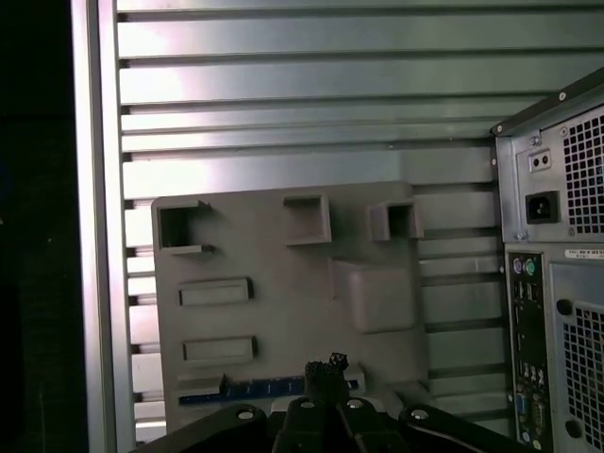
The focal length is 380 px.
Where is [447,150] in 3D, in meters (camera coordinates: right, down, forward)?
(0.128, -0.071, 0.325)

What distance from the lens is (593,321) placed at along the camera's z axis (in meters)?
0.227

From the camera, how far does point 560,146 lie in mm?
265

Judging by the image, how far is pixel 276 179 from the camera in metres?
0.314

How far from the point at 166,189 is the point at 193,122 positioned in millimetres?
61

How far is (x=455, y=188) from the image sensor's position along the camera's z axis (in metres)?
0.325

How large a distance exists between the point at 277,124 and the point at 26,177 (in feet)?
3.570

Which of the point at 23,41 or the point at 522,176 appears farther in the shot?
the point at 23,41

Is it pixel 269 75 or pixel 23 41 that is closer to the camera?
pixel 269 75

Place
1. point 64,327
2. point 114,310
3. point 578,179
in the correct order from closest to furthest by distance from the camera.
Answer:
point 578,179 < point 114,310 < point 64,327

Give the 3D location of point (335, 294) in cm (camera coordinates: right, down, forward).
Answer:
(2.9, 5.2, 30.7)

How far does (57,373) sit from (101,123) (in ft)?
3.434

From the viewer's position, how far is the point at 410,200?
0.276 meters

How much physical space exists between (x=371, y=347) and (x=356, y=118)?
0.637 feet

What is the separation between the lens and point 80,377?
1.064 metres

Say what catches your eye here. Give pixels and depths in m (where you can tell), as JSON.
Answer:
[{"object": "grey moulded plastic holder tray", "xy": [283, 244]}, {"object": "ribbed silver aluminium table", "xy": [283, 93], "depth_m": 0.317}]

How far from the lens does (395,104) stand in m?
0.323

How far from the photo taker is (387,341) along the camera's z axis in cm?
31.1
